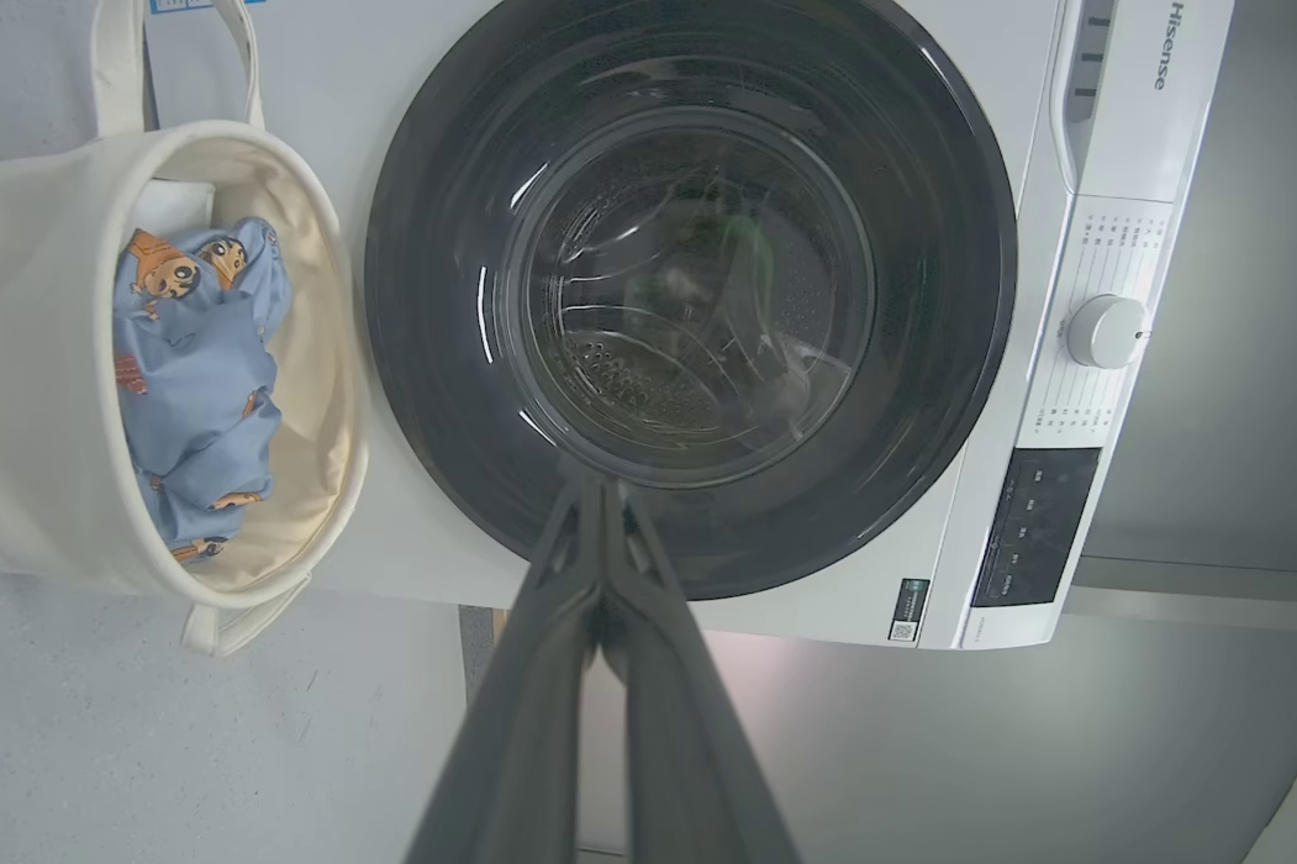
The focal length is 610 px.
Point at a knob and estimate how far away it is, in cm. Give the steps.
Position in the image: (1106, 331)
Edge pixels: (1066, 324), (1140, 337)
Apparent size = sqrt((1140 - 1066)^2 + (337 - 324)^2) = 75 px
True size ≈ 5.4 cm
Depth = focal length * true size / apparent size = 610 * 5.4 / 75 = 43.9 cm
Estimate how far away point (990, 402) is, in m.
0.48
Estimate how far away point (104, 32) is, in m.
0.31
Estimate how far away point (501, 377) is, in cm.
52.3
